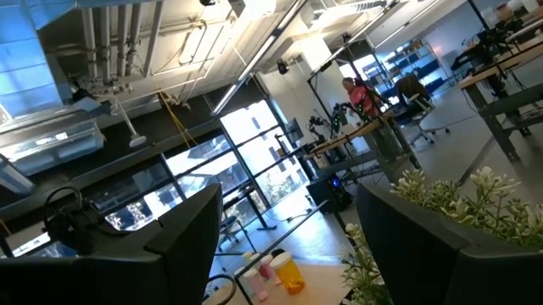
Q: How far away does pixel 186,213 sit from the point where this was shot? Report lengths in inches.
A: 3.1 in
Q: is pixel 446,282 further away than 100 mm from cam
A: no
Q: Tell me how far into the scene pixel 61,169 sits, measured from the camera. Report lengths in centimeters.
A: 376.9 cm
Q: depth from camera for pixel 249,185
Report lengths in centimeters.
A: 441.4 cm
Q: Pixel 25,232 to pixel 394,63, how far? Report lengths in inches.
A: 228.2 in
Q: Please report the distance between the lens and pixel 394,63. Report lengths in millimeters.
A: 4477 mm
